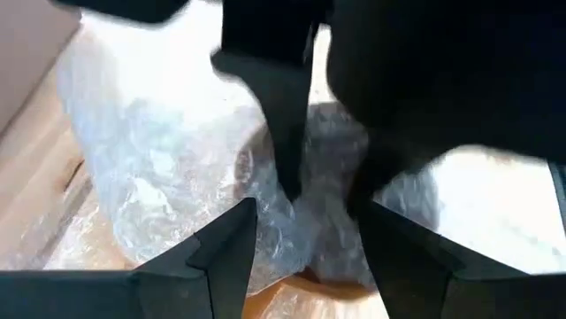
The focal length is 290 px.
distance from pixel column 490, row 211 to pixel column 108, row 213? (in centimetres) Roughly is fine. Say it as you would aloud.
Twenty-six centimetres
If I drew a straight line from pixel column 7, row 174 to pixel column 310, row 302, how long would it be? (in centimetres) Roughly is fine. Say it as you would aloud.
Twenty-one centimetres
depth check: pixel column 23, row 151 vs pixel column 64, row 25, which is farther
Pixel column 64, row 25
